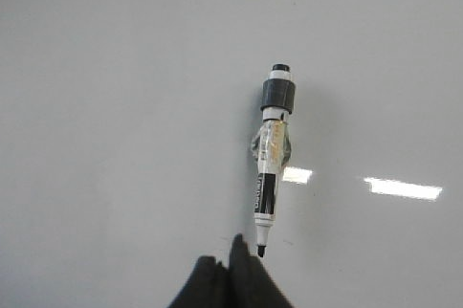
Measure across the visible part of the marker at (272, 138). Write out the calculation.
Physical size ≈ 13.9 cm
Edge pixels: (264, 253), (278, 64)
Apparent size = √((278 − 264)² + (253 − 64)²) = 190 px
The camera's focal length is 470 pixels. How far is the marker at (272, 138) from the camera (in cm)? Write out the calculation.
Distance = focal length × physical size / apparent size = 470 × 13.9 / 190 = 34.4 cm
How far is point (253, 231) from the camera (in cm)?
35.9
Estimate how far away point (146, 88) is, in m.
0.375
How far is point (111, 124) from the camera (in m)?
0.374
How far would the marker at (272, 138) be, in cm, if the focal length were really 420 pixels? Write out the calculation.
Distance = focal length × physical size / apparent size = 420 × 13.9 / 190 = 30.7 cm
